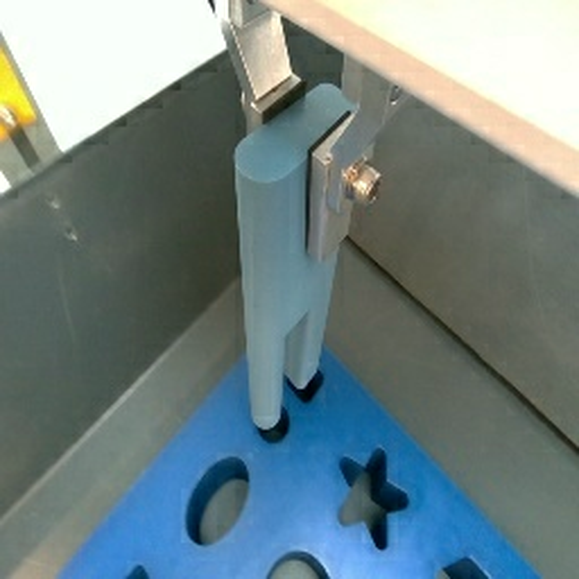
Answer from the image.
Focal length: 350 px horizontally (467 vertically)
Question: Checking: how far is point (258, 272) from my camera right now? Tell me briefly.
Answer: From the lens, point (258, 272) is about 5.7 in away.

Question: How much distance separates the camera from point (270, 317)? Tell me briefly.
Answer: The distance from the camera to point (270, 317) is 6.3 in.

Question: Next, the distance between point (498, 505) and point (200, 166). Answer in a sentence.
Answer: The direct distance between point (498, 505) and point (200, 166) works out to 12.1 in.

Question: Does point (498, 505) appear closer to the camera than point (100, 552) in this picture? Reply YES or NO.
Answer: NO

Question: Point (494, 512) — depth? Tell me briefly.
Answer: The depth of point (494, 512) is 10.5 in.

